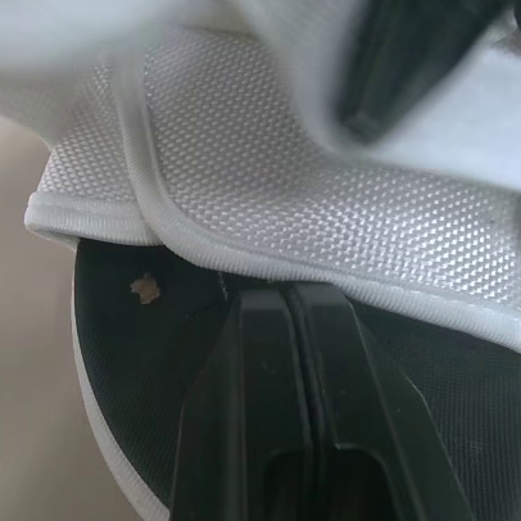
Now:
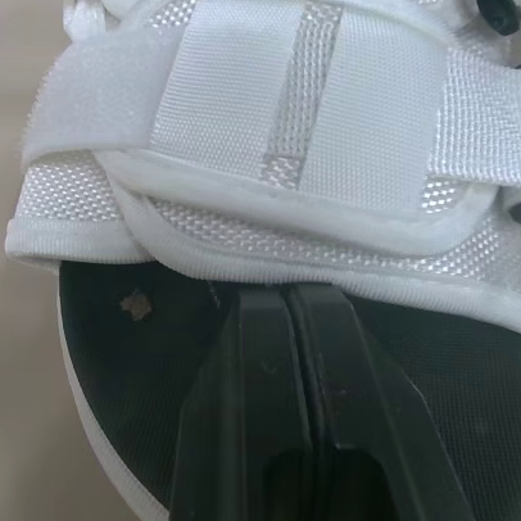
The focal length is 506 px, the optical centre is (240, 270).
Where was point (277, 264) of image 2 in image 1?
[284, 259]
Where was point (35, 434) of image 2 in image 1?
[34, 430]
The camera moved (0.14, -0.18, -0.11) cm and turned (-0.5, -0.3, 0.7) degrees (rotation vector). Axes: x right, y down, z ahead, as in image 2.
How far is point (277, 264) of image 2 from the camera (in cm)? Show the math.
Match in image 1: (284, 259)
Lens distortion: small
Corrected for the turn = (284, 259) rotated by (0.5, 0.3, -0.7) degrees = (287, 254)
Disparity in x = 287 − 277 = 10 px
Pixels from centre = 287 − 240 = 47 px
Depth = (focal length × move right − pixels from centre × move ahead) ÷ disparity = (506 × 0.14 − 47 × (-0.11)) ÷ 10 = (70.84 − (-5.17)) ÷ 10 = 76.01 ÷ 10 = 7.6 cm
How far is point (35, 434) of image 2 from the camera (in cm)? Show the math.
Match in image 1: (34, 430)
Lens distortion: small
Corrected for the turn = (34, 430) rotated by (0.5, 0.3, -0.7) degrees = (40, 427)
Disparity in y = 427 − 434 = -7 px, too small to triangulate
Depth ≈ 11.0 cm
